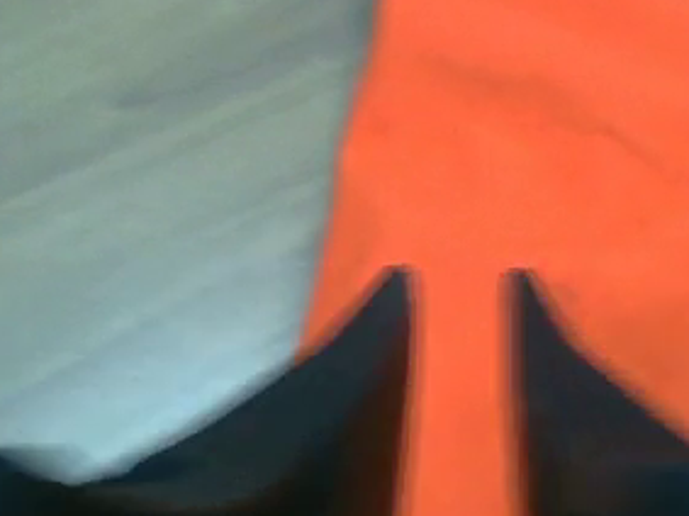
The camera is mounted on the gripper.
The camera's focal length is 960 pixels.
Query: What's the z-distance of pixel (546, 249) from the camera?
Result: 28.8 cm
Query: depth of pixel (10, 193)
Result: 31.6 cm
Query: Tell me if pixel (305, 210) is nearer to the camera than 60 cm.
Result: yes
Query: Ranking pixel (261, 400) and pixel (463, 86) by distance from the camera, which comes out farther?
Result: pixel (463, 86)
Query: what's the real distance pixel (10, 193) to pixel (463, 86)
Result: 14.6 cm
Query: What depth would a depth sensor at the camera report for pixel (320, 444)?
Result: 8.3 cm
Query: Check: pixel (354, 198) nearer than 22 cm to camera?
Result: no
